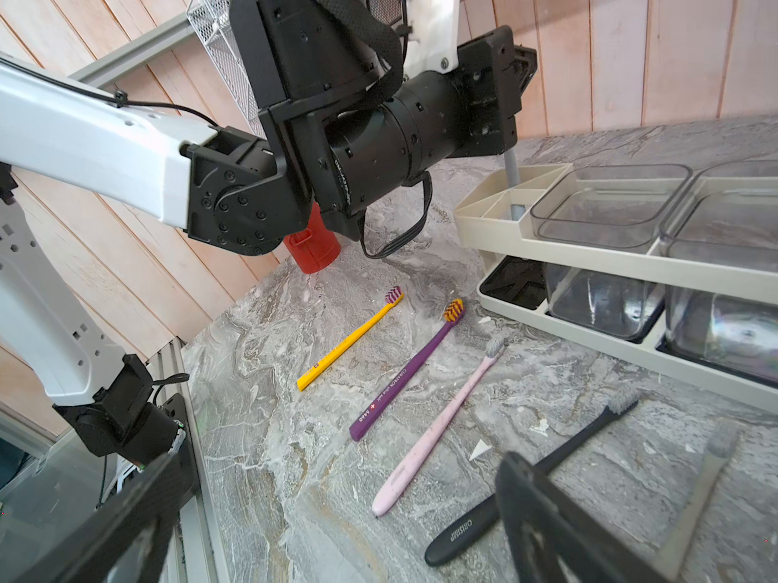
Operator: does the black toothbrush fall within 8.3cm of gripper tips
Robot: no
